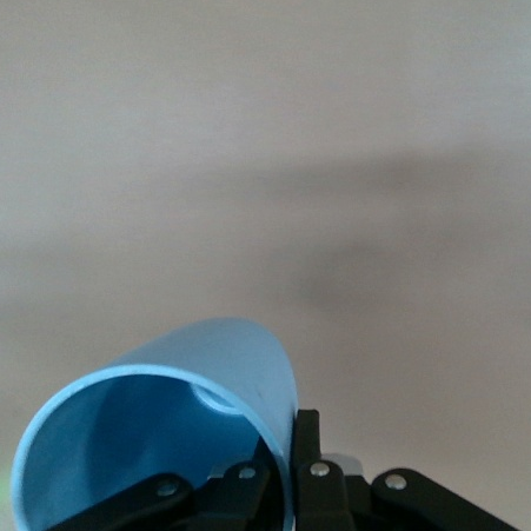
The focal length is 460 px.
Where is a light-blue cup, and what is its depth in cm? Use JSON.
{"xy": [185, 406], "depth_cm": 21.1}
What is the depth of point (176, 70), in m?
0.41
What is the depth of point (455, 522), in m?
0.10
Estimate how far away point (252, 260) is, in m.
0.44
